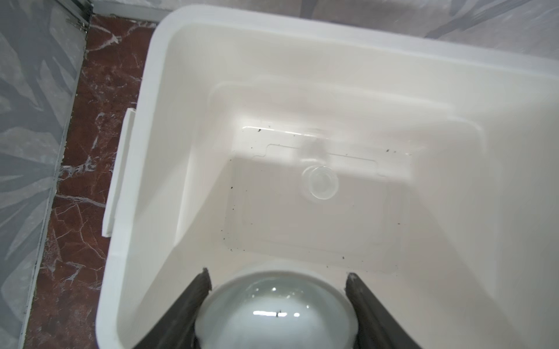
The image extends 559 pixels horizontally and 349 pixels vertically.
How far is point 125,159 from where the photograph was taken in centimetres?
14.2

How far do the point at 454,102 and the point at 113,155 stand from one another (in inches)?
17.12

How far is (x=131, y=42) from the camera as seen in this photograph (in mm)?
318

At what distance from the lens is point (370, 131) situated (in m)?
0.256

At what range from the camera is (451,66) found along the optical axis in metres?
0.138

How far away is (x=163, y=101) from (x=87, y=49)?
319 mm

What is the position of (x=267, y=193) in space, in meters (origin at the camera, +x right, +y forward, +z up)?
(-0.017, 0.298, -0.028)

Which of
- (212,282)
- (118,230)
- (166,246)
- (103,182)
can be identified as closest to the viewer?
(118,230)

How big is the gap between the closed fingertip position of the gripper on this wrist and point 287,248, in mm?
206

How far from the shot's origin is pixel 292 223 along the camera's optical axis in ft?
0.967

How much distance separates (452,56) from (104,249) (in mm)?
452

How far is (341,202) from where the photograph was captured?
297 mm

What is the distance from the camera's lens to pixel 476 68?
13.8 centimetres

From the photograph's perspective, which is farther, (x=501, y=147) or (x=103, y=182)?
(x=103, y=182)

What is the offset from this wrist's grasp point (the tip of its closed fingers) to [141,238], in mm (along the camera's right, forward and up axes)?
(-95, 42, 9)

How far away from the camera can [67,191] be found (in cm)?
30.1

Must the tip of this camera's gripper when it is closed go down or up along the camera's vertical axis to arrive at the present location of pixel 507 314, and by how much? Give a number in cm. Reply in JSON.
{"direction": "down", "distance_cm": 6.3}

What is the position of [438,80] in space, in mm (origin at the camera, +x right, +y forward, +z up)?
(124, 152, 68)

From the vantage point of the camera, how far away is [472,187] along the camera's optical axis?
0.682 feet

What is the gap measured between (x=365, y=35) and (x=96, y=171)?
39.0cm

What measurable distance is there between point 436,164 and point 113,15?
55.3 centimetres

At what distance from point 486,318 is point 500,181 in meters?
0.121

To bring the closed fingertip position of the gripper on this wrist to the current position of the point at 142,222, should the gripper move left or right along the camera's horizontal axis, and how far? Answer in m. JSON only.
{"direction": "left", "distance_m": 0.094}

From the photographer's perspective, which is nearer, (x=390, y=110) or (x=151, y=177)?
(x=151, y=177)

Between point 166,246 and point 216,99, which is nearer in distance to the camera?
point 166,246

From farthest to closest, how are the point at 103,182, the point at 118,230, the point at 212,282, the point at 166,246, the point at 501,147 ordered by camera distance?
the point at 103,182, the point at 212,282, the point at 501,147, the point at 166,246, the point at 118,230

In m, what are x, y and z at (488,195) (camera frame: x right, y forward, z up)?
(0.207, 0.193, -0.020)
